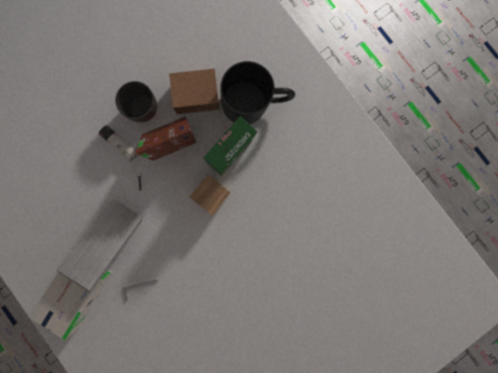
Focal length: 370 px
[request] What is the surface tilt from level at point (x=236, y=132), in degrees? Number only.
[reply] 0
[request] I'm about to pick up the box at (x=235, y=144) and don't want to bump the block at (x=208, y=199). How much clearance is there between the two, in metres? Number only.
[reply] 0.01
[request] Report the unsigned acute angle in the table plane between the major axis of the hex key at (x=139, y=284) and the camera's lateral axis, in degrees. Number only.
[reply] 13
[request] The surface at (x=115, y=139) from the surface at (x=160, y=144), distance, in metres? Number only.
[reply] 0.13
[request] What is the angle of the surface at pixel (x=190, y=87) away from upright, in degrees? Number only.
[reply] 90
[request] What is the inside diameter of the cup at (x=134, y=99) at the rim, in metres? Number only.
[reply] 0.06
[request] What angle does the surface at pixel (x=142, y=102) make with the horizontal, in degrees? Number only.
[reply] 0
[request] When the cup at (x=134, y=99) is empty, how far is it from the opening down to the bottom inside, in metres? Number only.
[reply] 0.06
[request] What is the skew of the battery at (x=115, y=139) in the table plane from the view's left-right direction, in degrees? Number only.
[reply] 42
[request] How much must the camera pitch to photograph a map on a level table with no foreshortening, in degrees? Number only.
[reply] 4
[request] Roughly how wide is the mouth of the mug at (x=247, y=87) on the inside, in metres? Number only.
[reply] 0.07
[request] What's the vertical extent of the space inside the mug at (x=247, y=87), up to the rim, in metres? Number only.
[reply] 0.09
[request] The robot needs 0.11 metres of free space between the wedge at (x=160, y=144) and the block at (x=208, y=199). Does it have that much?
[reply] No
